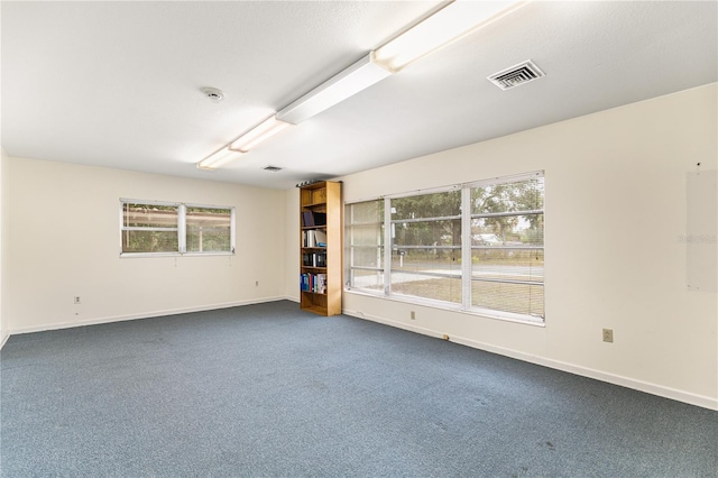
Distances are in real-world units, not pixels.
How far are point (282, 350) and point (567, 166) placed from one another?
3724 mm

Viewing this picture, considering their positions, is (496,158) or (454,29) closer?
(454,29)

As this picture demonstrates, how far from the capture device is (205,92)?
101 inches

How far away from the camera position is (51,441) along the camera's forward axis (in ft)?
6.87

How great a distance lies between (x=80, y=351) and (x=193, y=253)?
2.58 metres

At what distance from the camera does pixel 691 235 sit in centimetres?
258

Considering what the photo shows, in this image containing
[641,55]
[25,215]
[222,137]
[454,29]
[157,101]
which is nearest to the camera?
[454,29]

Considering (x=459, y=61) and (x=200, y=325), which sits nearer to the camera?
(x=459, y=61)

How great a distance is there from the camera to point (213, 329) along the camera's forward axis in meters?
4.84

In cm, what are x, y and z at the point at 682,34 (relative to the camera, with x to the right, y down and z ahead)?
(189, -120, 187)

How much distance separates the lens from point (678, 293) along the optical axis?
2.63 metres

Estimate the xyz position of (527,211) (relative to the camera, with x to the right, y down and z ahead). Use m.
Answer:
(1.89, -0.31, 3.59)

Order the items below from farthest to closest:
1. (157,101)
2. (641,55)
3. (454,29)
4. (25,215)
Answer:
(25,215), (157,101), (641,55), (454,29)

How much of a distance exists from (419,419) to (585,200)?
2564 millimetres

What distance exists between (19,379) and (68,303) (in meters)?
2.29

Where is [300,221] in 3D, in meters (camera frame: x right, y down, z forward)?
(-1.19, -0.35, 6.46)

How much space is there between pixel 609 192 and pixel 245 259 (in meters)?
6.19

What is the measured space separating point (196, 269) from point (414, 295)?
4.18 metres

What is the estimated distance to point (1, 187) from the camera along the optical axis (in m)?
4.16

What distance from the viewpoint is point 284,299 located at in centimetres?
737

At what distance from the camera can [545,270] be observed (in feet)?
11.1

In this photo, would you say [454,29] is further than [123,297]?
No

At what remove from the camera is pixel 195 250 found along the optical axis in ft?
20.4
